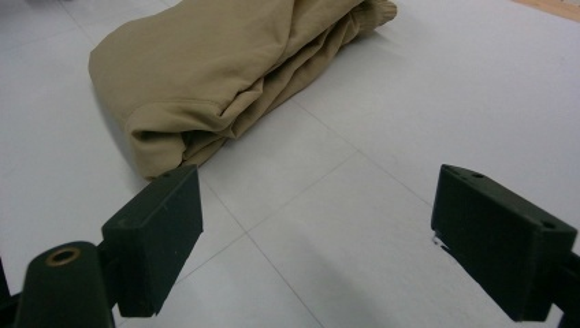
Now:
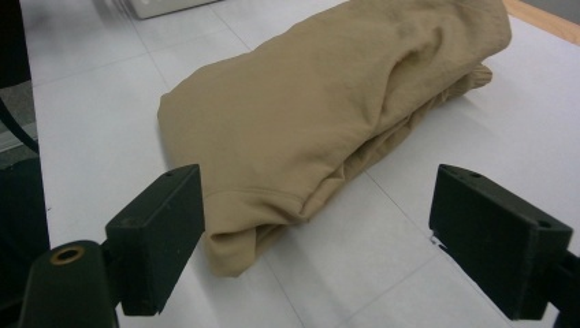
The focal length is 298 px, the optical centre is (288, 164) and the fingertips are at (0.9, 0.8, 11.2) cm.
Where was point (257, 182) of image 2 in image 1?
[176, 93]
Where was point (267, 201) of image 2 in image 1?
[187, 109]
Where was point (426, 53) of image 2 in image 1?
out of view
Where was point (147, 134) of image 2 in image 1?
[81, 92]
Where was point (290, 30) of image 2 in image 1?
out of view
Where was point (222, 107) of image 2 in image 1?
[146, 47]
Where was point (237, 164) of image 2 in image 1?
[159, 85]
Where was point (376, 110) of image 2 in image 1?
[285, 31]
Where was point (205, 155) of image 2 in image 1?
[130, 82]
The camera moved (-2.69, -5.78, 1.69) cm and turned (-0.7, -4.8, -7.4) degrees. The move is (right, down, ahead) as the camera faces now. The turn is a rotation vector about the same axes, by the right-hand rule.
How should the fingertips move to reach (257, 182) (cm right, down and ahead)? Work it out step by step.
In image 1: (176, 93)
Lens distortion: small
Without the rotation = (176, 93) rotated by (0.7, 4.8, 7.4) degrees = (213, 79)
Shift in y = 79 - 182 = -103 px
Pixels from centre = 79 - 164 = -85 px
Depth = (focal length * move down - pixels from centre * move ahead) / shift = (298 * (-5.78) - (-85) * 1.69) / (-103) = (-1722.44 - (-143.65)) / (-103) = -1578.79 / (-103) = 15.3 cm
Right of the camera = (x - centre x) * depth / focal length = (257 - 288) * 15.3 / 298 = -1.6 cm
Down from the camera = (y - centre y) * depth / focal length = (182 - 164) * 15.3 / 298 = 0.9 cm
Offset = (right, down, depth) - fingertips = (-1.6, 0.9, 15.3) - (0.9, 0.8, 11.2) = (-2.5, 0.1, 4.1) cm
Between the fingers? no
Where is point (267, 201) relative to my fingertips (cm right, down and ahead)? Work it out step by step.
In image 1: (187, 109)
Lens distortion: small
Without the rotation = (187, 109) rotated by (0.7, 4.8, 7.4) degrees = (222, 96)
Shift in y = 96 - 201 = -105 px
Pixels from centre = 96 - 164 = -68 px
Depth = (focal length * move down - pixels from centre * move ahead) / shift = (298 * (-5.78) - (-68) * 1.69) / (-105) = (-1722.44 - (-114.92)) / (-105) = -1607.52 / (-105) = 15.3 cm
Right of the camera = (x - centre x) * depth / focal length = (267 - 288) * 15.3 / 298 = -1.1 cm
Down from the camera = (y - centre y) * depth / focal length = (201 - 164) * 15.3 / 298 = 1.9 cm
Offset = (right, down, depth) - fingertips = (-1.1, 1.9, 15.3) - (0.9, 0.8, 11.2) = (-2.0, 1.1, 4.1) cm
Between the fingers? no
